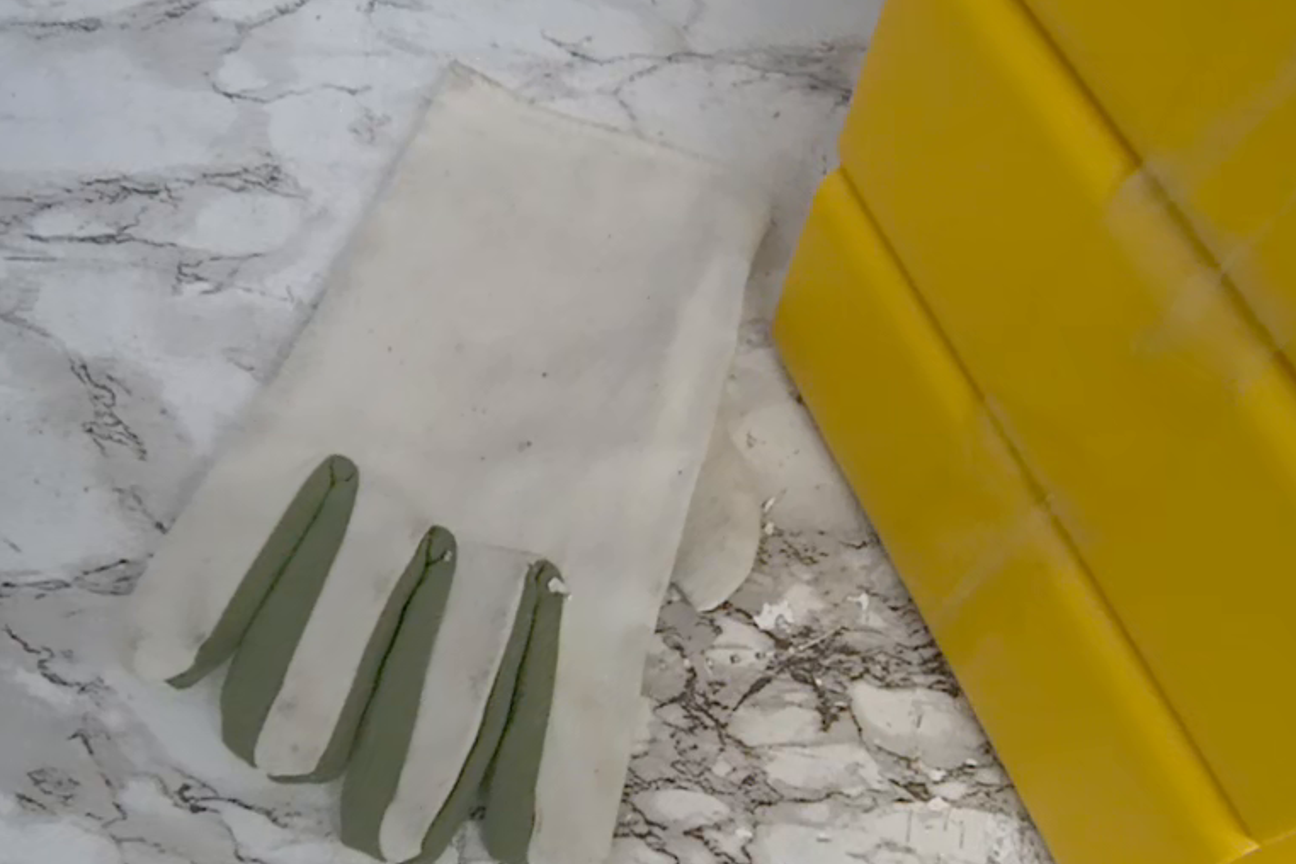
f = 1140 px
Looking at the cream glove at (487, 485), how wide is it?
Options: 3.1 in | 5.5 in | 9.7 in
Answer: 5.5 in
